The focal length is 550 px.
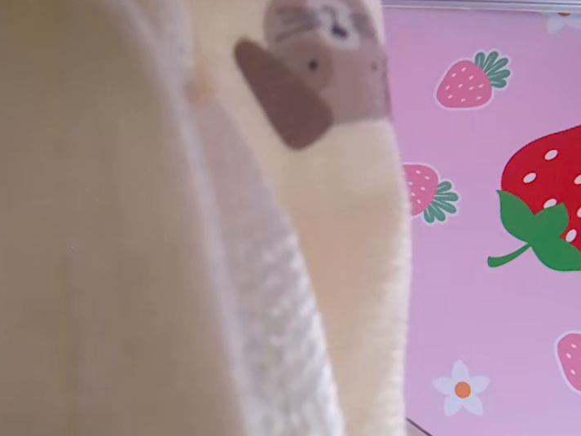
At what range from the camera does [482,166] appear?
711 mm

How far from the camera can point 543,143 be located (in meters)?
0.708

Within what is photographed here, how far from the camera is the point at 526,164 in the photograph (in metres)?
0.705

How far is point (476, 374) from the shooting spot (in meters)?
0.650

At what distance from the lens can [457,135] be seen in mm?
725

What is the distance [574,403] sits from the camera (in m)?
0.629
